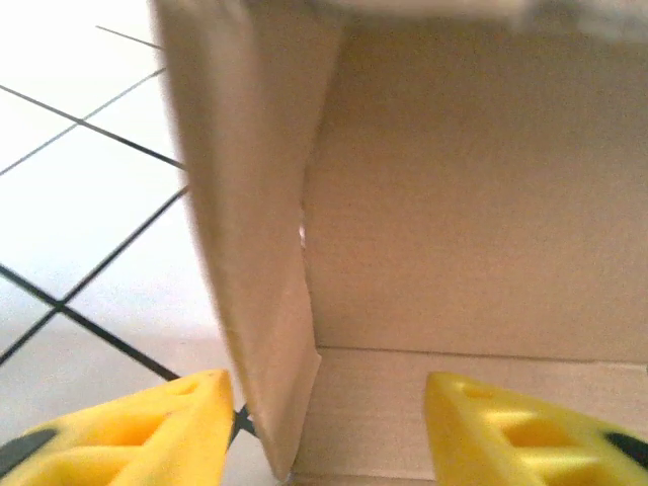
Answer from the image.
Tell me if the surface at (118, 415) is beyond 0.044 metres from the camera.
Yes
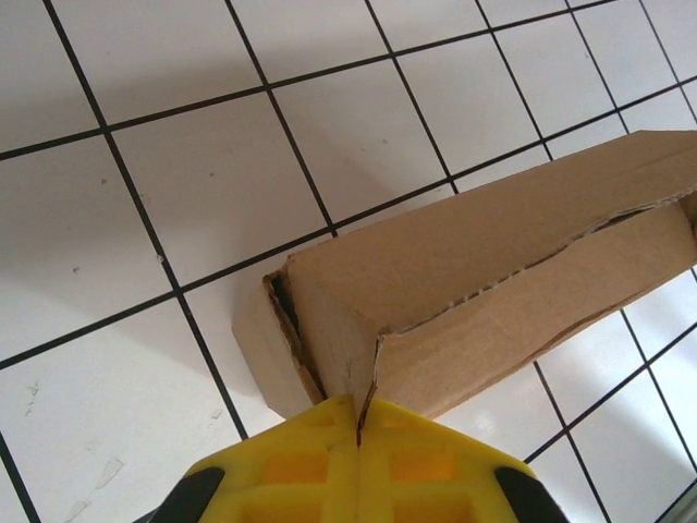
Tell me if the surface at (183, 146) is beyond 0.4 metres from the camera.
No
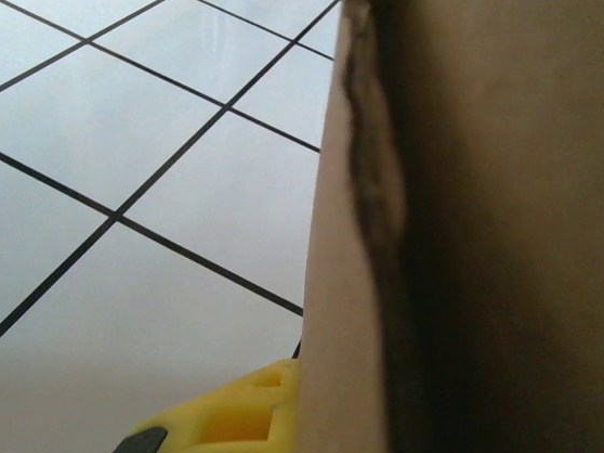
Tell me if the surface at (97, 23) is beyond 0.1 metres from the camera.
Yes
